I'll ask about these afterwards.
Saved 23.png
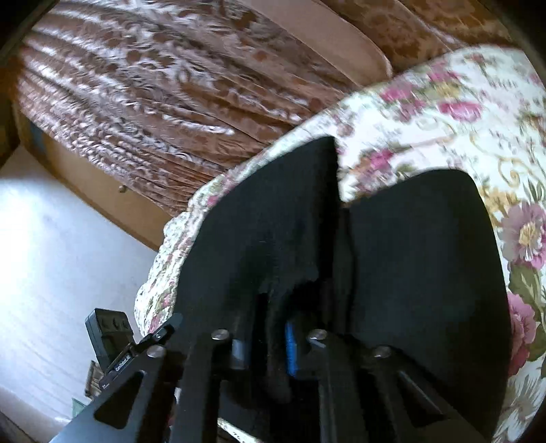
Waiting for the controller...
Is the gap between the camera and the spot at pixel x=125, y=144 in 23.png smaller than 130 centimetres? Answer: yep
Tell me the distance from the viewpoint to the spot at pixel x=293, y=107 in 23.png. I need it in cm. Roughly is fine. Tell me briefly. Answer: Roughly 46 centimetres from the viewpoint.
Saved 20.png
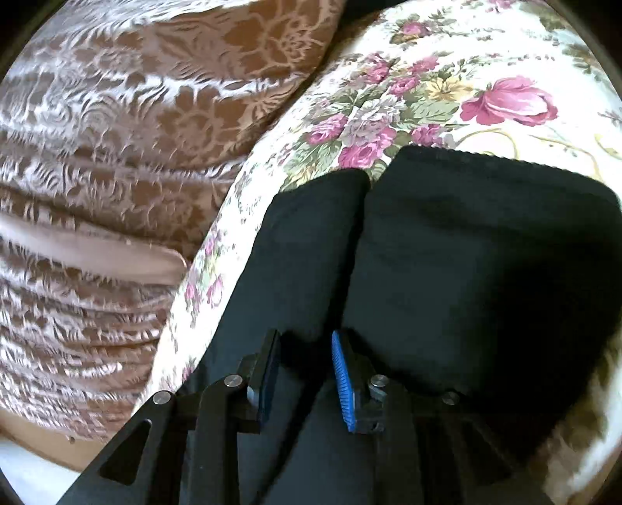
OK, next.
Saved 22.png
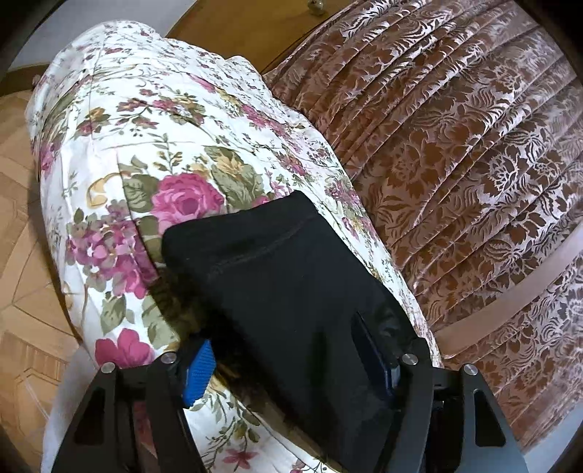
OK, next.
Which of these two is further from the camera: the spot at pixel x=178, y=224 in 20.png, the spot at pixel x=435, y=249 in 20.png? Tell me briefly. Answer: The spot at pixel x=178, y=224 in 20.png is deeper.
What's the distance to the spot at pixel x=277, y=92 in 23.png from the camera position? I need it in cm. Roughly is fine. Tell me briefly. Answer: I'd estimate 43 centimetres.
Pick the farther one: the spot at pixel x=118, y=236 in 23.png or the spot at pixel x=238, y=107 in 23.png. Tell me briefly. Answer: Farther: the spot at pixel x=118, y=236 in 23.png
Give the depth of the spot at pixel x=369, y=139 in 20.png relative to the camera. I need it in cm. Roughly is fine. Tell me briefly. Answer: Approximately 18 centimetres.
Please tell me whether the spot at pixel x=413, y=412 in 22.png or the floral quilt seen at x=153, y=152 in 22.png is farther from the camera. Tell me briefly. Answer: The floral quilt seen at x=153, y=152 in 22.png.
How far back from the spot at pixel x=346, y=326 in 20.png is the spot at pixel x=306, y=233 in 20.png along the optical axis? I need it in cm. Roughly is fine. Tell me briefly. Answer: Around 4 centimetres, I think.
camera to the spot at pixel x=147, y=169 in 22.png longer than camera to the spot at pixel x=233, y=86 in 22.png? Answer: nope
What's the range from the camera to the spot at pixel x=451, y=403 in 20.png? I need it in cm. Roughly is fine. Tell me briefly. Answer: It's about 6 centimetres away.
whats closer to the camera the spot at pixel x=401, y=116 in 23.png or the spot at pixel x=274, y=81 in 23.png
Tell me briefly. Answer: The spot at pixel x=401, y=116 in 23.png is the nearer one.
